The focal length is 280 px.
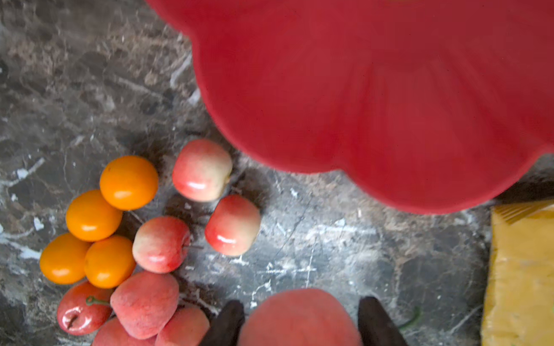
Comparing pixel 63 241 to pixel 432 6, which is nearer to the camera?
pixel 432 6

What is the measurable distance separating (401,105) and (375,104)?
14 mm

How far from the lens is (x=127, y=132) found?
0.207m

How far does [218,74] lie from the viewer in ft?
0.443

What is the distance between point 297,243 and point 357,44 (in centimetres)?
13.1

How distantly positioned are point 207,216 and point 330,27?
5.78 inches

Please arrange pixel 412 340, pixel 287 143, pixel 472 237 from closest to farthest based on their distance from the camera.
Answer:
1. pixel 287 143
2. pixel 472 237
3. pixel 412 340

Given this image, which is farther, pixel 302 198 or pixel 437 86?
pixel 302 198

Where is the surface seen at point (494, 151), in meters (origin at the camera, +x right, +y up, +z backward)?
(0.102, 0.009, -0.125)

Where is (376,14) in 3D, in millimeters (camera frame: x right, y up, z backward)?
(57, 84, -152)

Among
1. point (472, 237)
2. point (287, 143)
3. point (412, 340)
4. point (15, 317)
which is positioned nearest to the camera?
point (287, 143)

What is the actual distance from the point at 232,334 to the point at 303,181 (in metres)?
0.120

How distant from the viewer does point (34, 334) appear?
288 mm

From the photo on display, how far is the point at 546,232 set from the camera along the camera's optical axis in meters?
0.156

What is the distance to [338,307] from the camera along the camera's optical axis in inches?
3.23

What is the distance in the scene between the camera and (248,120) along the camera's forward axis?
0.458 feet

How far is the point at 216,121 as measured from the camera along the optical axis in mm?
136

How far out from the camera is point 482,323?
185 millimetres

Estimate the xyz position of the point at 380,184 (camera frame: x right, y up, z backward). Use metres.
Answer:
(0.050, -0.005, -0.133)

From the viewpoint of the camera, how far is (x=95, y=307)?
22.7 cm

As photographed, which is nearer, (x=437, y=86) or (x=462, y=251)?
(x=437, y=86)

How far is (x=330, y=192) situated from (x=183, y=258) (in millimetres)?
110

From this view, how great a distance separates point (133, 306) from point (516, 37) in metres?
0.271
